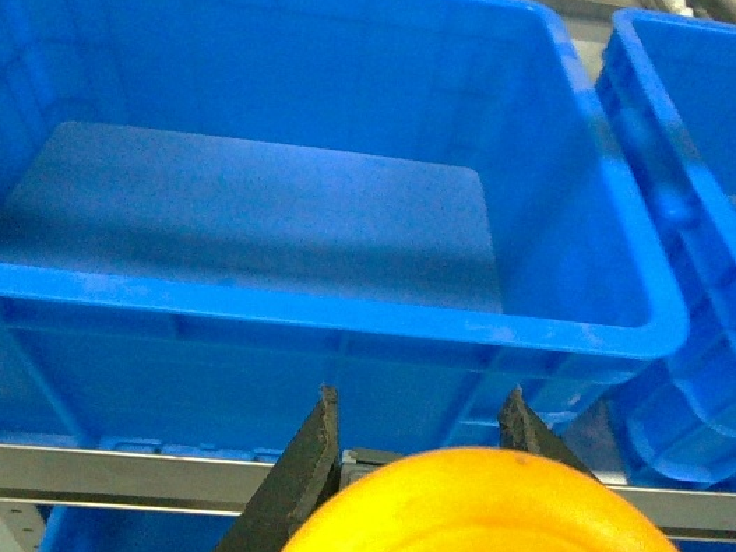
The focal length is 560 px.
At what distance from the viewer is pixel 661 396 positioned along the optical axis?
32.3 centimetres

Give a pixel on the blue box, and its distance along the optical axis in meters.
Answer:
(275, 222), 0.464 meters

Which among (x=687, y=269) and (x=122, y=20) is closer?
(x=687, y=269)

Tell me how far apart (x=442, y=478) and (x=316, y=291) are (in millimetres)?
359

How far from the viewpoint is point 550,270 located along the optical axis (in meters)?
0.354

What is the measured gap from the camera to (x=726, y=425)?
288mm

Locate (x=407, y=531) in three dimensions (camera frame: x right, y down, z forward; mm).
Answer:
(5, 29, 63)

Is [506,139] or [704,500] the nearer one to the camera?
[704,500]

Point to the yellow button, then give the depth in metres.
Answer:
(490, 537), 0.067 metres

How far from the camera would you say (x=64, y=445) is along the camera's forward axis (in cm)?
31.1

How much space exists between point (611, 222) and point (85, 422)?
29.8cm

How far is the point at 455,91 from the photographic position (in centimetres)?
47.3

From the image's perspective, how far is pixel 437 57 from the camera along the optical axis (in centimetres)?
45.2

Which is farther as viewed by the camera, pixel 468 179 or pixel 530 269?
pixel 468 179

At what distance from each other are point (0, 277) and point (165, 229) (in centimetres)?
24.6

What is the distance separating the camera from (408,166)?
20.59 inches

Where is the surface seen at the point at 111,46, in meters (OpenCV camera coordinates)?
(-0.206, -0.184, 0.452)

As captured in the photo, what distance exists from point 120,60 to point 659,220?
1.380 feet

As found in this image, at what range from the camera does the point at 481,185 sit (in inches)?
20.51
